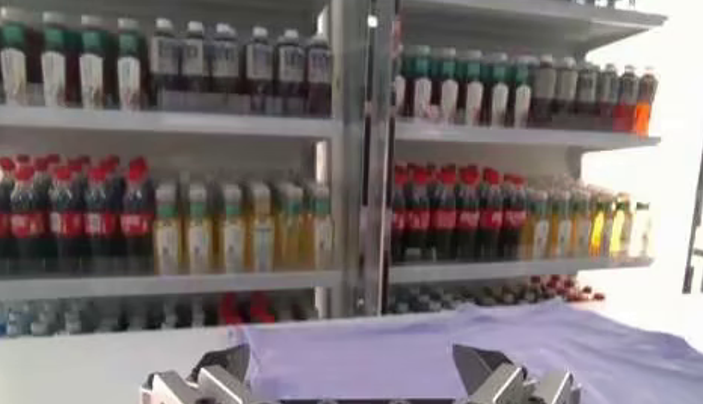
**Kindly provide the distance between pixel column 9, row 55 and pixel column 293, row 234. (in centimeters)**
About 69.9 centimeters.

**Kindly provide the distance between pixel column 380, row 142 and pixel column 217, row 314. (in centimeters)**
About 58.3 centimeters.

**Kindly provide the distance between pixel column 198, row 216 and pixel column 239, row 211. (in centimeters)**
About 9.3 centimeters.

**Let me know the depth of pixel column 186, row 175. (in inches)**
About 50.5 inches.

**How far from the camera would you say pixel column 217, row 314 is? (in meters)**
About 1.218 meters.

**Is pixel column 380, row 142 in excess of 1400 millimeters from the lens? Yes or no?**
No.

